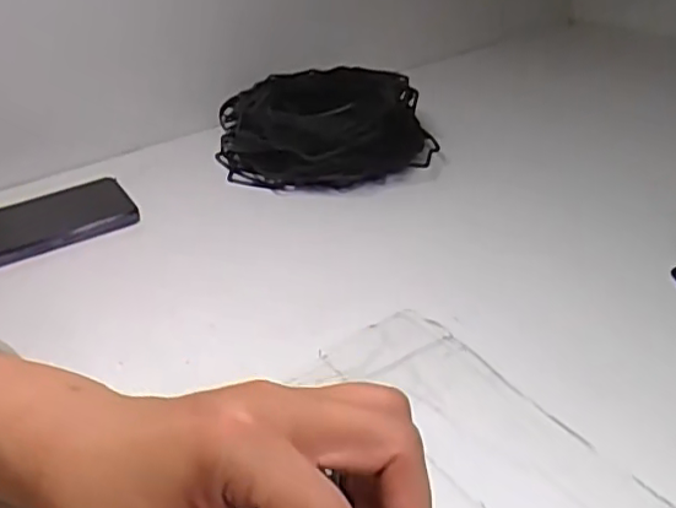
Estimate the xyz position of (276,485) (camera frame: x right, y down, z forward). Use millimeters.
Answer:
(-17, 65, 200)

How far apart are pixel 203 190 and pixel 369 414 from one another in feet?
1.046

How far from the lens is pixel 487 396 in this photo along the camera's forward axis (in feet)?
1.072

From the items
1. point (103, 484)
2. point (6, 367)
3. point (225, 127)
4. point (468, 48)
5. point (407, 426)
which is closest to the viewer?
point (103, 484)

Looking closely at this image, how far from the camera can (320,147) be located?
0.494m

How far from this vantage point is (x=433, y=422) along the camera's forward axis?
313 mm

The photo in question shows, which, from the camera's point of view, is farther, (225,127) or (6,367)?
(225,127)

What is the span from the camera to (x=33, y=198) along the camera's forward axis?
0.522m

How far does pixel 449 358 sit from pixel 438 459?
68mm

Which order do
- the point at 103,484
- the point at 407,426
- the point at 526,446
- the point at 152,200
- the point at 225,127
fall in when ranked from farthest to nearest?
the point at 225,127
the point at 152,200
the point at 526,446
the point at 407,426
the point at 103,484

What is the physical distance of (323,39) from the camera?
1.745 ft

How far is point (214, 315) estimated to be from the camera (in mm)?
503

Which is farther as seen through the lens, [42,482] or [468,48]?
[468,48]

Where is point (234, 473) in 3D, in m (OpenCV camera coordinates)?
(-0.029, 0.062, 0.198)

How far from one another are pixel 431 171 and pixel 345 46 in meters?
0.117

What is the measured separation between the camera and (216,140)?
58.5 centimetres

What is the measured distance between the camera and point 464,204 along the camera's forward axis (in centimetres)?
58.7

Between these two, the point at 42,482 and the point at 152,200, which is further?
the point at 152,200

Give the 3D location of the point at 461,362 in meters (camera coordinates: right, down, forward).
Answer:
(0.061, 0.053, 0.348)

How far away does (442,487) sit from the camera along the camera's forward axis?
0.921 ft

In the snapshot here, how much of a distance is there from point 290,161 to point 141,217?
11.1cm

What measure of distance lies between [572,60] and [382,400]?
686mm

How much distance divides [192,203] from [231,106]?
0.112m
